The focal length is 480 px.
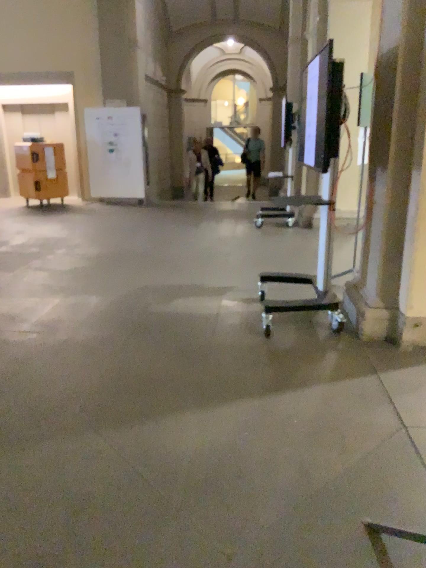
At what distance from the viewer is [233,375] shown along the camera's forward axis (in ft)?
9.23

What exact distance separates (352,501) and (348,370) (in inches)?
43.9

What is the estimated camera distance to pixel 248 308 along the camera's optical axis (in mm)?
3898

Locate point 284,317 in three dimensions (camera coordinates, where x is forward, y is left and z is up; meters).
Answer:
(3.65, -0.55, -0.30)

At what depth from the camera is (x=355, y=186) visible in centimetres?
408

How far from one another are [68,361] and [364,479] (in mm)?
1865

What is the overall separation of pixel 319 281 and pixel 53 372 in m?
1.98

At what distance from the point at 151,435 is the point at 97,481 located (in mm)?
366

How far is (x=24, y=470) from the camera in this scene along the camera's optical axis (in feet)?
6.56

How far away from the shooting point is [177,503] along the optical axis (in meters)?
1.81

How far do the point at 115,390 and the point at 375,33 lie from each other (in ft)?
9.34

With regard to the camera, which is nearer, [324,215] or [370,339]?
[370,339]

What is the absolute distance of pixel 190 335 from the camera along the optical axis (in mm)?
3387

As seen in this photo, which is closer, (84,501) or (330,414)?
(84,501)

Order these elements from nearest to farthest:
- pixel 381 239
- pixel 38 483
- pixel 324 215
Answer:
pixel 38 483
pixel 381 239
pixel 324 215

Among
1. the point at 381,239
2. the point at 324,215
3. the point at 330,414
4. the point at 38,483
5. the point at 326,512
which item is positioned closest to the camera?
the point at 326,512

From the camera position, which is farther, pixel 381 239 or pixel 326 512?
pixel 381 239

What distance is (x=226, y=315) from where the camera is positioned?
3.76m

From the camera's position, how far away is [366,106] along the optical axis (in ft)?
11.2

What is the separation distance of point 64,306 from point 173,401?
5.97ft

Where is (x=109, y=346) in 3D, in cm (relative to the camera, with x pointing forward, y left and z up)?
(321, 69, -46)

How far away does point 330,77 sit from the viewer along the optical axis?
8.91ft

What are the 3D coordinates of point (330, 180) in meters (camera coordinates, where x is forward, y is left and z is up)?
(3.33, -0.83, 0.68)
